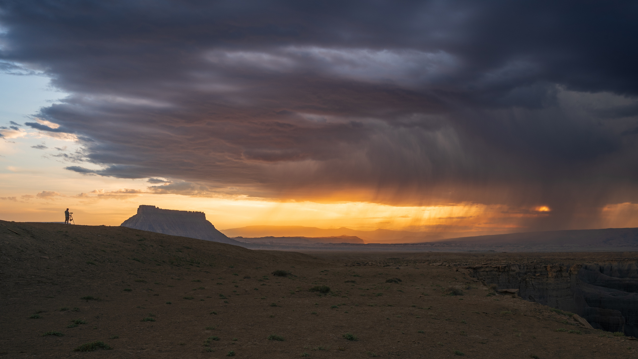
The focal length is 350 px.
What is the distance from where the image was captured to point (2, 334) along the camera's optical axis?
47.2 ft

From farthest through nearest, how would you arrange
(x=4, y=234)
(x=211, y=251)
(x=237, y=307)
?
(x=211, y=251) → (x=4, y=234) → (x=237, y=307)

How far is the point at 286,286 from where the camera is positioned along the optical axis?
3304cm

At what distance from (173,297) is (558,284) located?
1501 inches

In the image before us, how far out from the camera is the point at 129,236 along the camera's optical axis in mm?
43599

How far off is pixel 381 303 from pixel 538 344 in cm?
1101

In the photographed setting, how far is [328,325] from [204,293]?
1232 centimetres

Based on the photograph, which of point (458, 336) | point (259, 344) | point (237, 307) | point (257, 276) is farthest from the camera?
point (257, 276)

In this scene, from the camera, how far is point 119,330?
1622 centimetres

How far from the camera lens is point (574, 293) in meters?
38.6

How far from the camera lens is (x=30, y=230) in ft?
106

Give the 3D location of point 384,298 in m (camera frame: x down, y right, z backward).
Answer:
(9.83, 5.37, -29.11)

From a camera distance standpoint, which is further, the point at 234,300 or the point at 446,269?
the point at 446,269

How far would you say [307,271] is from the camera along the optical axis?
4613 centimetres

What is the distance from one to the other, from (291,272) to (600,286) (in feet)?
131

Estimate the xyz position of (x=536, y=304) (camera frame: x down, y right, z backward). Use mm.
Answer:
(9551, 16549, -26928)

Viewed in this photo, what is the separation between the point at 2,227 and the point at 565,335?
42.1 meters

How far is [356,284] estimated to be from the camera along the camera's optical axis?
37.1 meters

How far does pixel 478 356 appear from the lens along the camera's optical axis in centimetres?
1556

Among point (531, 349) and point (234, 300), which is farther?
point (234, 300)

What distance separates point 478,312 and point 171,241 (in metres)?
38.5

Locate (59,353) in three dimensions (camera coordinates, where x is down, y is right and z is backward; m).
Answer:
(6.29, -9.38, -12.78)

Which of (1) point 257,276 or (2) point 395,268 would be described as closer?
(1) point 257,276
